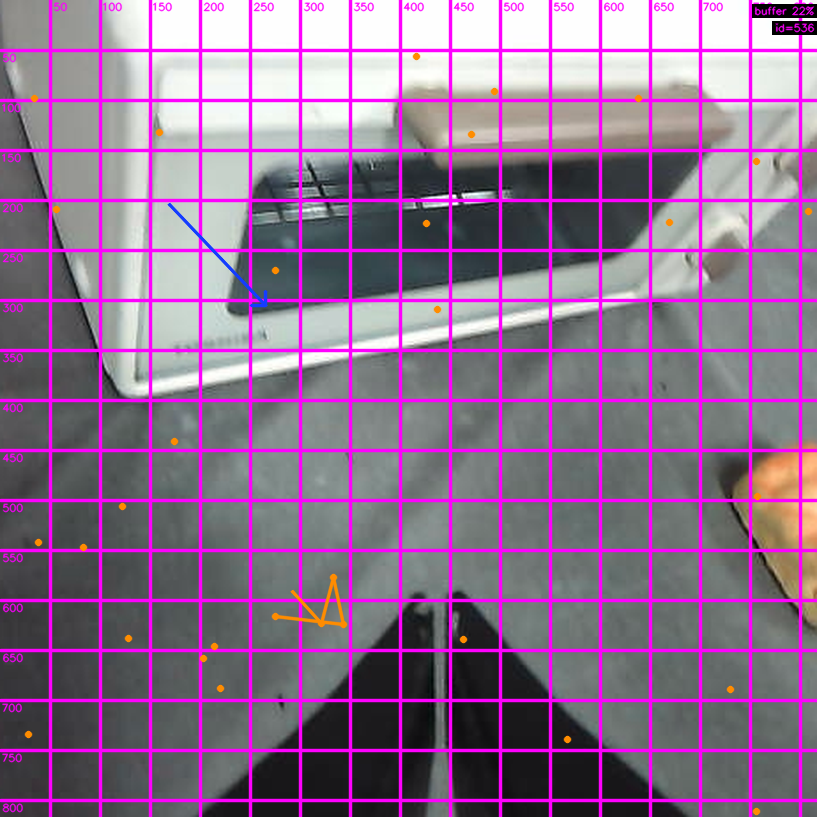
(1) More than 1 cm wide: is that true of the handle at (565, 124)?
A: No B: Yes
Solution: B
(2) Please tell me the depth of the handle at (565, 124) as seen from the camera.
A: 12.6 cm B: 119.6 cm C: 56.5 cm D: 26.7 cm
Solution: D
